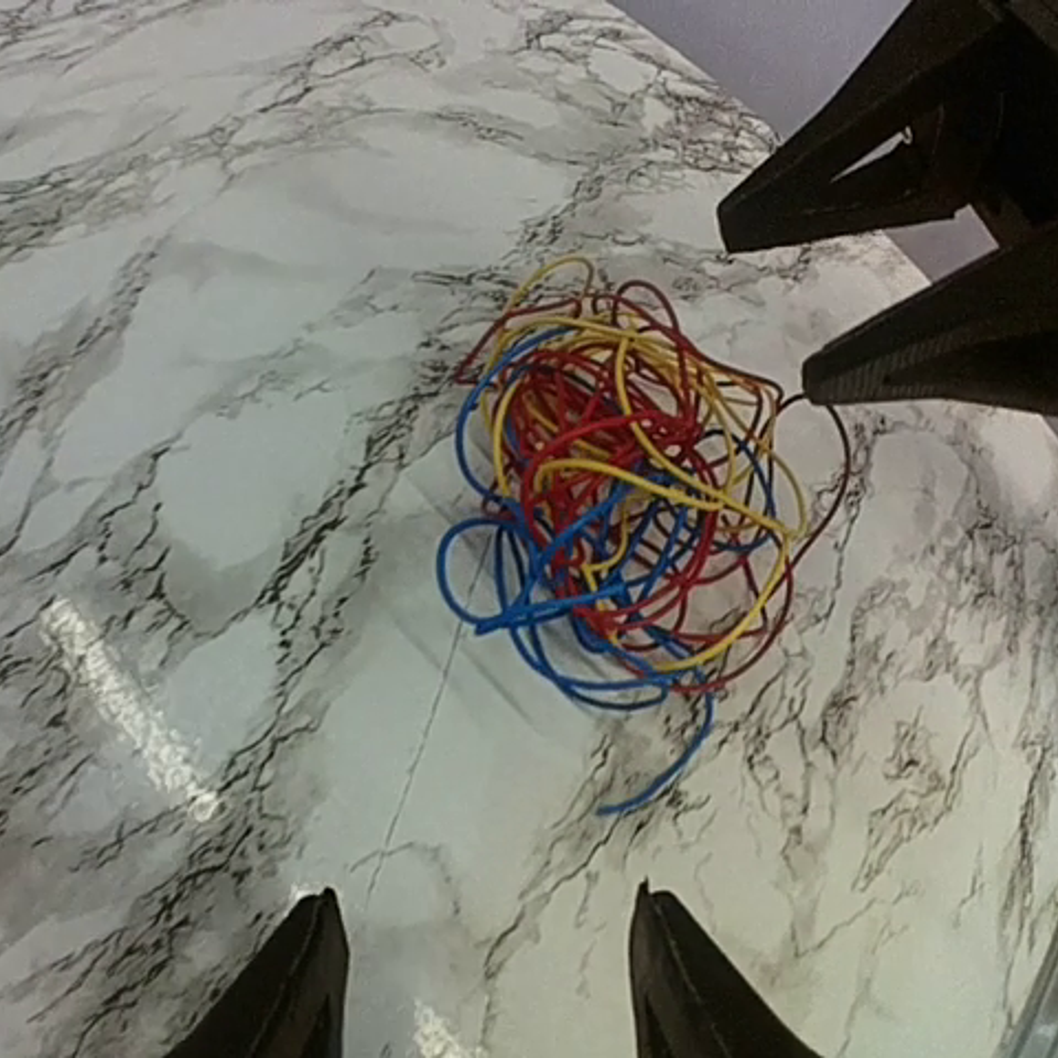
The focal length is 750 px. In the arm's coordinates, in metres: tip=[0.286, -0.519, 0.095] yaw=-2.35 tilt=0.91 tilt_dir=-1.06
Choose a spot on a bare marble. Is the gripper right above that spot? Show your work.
Bare marble: pixel (131, 276)
Where the gripper would land: (378, 904)
Error right in the picture ~ -0.089 m
Error up in the picture ~ 0.176 m
Picture right, in the arm's axes = (cos(yaw), sin(yaw)) = (cos(-2.35), sin(-2.35)) = (-0.703, -0.711)
Picture up, in the arm's axes = (-sin(yaw), cos(yaw)) = (0.711, -0.703)
Move = error right * picture right + error up * picture up = -0.089 * (-0.703, -0.711) + 0.176 * (0.711, -0.703) = (0.188, -0.060) m
Goal = tip + move = (0.286, -0.519) + (0.188, -0.060) = (0.474, -0.579) m
Length of the move = sqrt(0.188**2 + (-0.060)**2) = 0.197 m
Lined up (within 0.02 m)? 0.197 >= 0.02, so no
